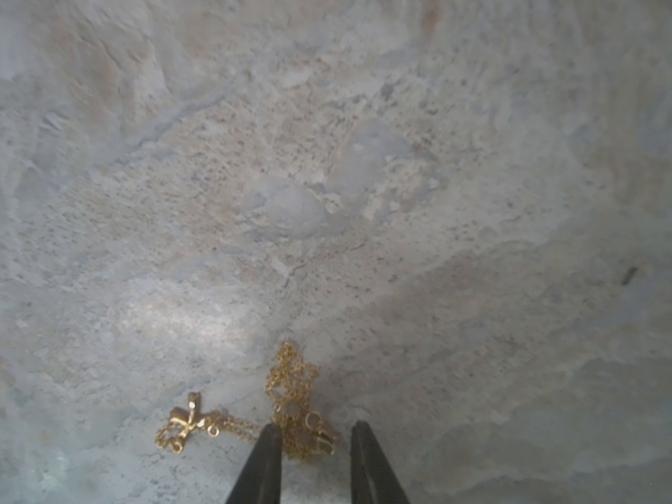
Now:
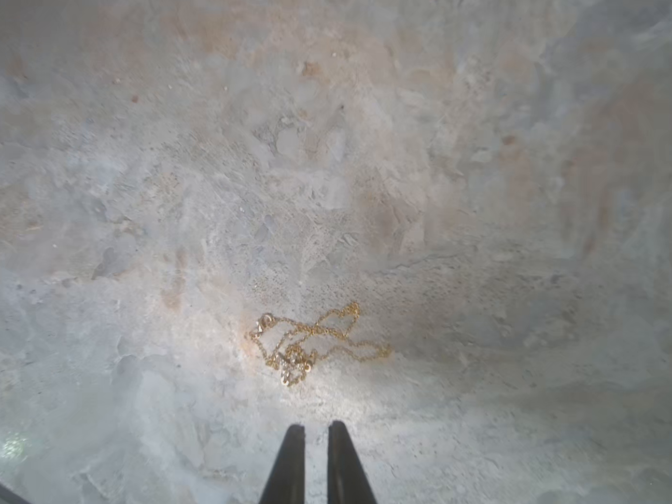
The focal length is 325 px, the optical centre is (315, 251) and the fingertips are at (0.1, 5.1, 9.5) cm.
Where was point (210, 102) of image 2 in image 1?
out of view
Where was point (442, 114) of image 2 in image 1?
out of view
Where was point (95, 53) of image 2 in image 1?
out of view
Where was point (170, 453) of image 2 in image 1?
out of view
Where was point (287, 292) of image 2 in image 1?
out of view
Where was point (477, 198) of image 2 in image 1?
out of view
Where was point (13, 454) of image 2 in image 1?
out of view
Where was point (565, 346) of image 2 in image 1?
[428, 203]
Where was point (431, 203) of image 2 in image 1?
[159, 15]
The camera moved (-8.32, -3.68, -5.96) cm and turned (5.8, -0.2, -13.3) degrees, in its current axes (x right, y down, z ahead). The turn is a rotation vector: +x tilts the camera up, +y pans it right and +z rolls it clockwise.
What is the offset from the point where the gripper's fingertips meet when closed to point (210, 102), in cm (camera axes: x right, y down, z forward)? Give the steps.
Same point in image 1: out of view, so can't triangulate
Depth: about 16.3 cm
Right of the camera: about -5.2 cm
Down from the camera: about -7.0 cm
From the fingertips = (right, down, depth) - fingertips = (-5.2, -7.0, 16.3) - (0.1, 5.1, 9.5) = (-5.3, -12.1, 6.8) cm
Would closing now pinch that exact spot? no
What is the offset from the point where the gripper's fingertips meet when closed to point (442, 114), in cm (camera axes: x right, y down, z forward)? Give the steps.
Same point in image 1: out of view, so can't triangulate
Depth: about 15.1 cm
Right of the camera: about 6.0 cm
Down from the camera: about -5.9 cm
From the fingertips = (right, down, depth) - fingertips = (6.0, -5.9, 15.1) - (0.1, 5.1, 9.5) = (5.9, -11.0, 5.6) cm
Would closing now pinch that exact spot? no
